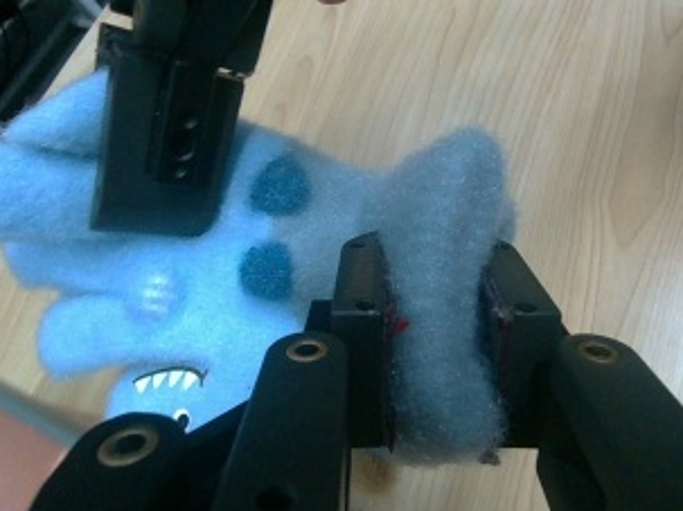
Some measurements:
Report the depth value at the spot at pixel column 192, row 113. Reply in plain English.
It's roughly 101 mm from the lens.
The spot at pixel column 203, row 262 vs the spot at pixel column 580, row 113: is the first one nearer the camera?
yes
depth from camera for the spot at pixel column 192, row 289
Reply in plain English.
Depth: 107 mm.
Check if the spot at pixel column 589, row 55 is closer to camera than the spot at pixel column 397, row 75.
yes
